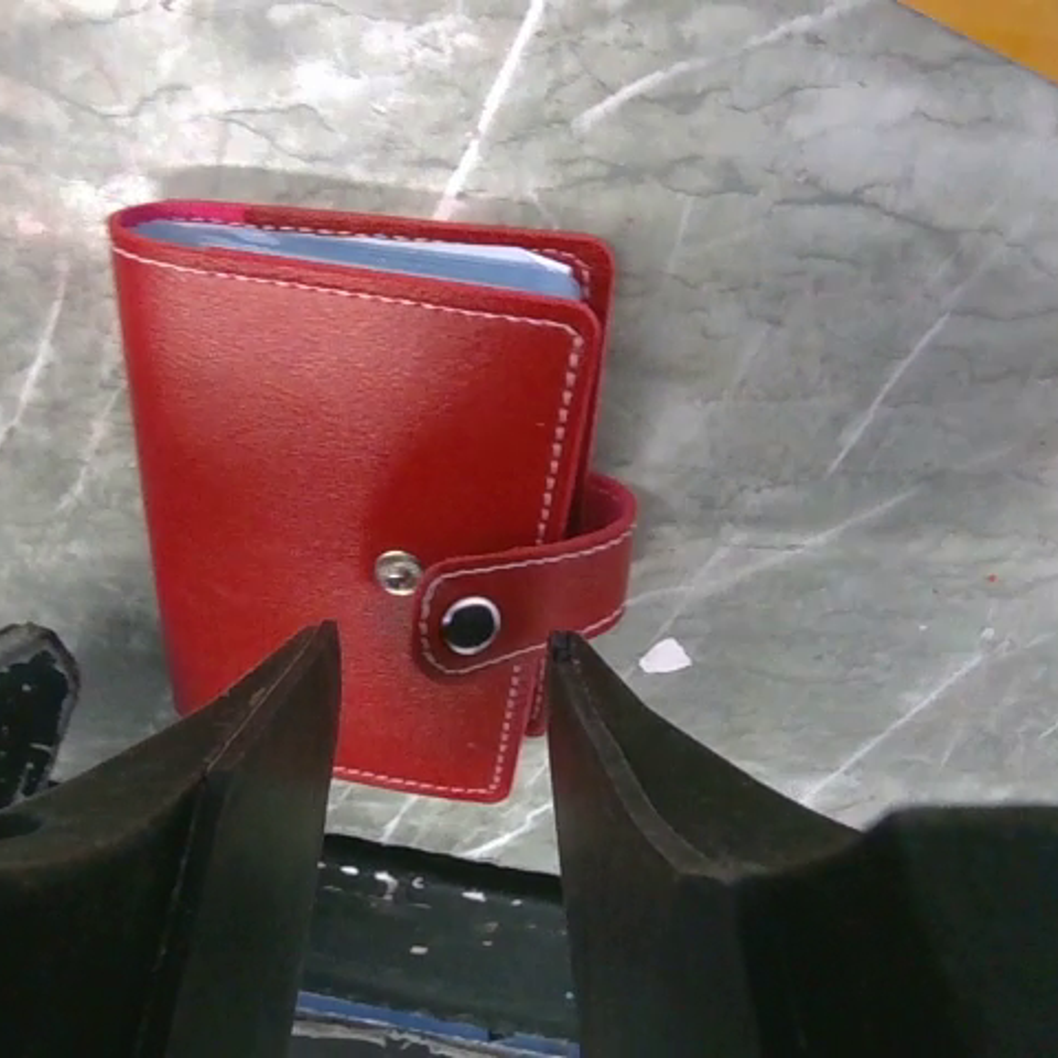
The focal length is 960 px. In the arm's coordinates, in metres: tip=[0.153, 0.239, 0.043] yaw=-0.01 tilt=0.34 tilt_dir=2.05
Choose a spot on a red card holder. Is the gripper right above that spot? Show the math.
Red card holder: pixel (369, 402)
Going straight down, the gripper lands at: (448, 607)
Error right in the picture ≈ -0.013 m
Error up in the picture ≈ 0.033 m
Picture right, in the arm's axes = (cos(yaw), sin(yaw)) = (cos(-0.01), sin(-0.01)) = (1.000, -0.010)
Picture up, in the arm's axes = (-sin(yaw), cos(yaw)) = (0.010, 1.000)
Move = error right * picture right + error up * picture up = -0.013 * (1.000, -0.010) + 0.033 * (0.010, 1.000) = (-0.013, 0.033) m
Goal = tip + move = (0.153, 0.239) + (-0.013, 0.033) = (0.140, 0.272) m
Distance to move = sqrt((-0.013)^2 + 0.033^2) = 0.035 m
Lined up (within 0.02 m)? 0.035 >= 0.02, so no
